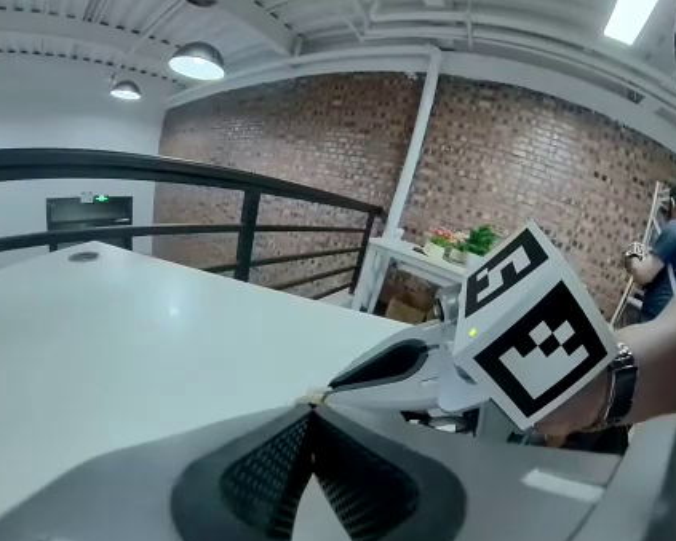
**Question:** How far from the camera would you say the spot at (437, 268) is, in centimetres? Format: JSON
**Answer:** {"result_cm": 139.9}

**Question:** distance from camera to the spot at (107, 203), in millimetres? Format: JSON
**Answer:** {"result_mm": 3991}

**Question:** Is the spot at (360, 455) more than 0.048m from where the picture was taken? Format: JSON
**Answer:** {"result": true}

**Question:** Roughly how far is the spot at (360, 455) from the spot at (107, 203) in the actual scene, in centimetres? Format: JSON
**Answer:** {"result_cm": 663.5}

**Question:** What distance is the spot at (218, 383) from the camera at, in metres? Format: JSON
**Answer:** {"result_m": 0.201}

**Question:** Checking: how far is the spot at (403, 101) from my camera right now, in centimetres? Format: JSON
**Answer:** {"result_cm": 211.2}

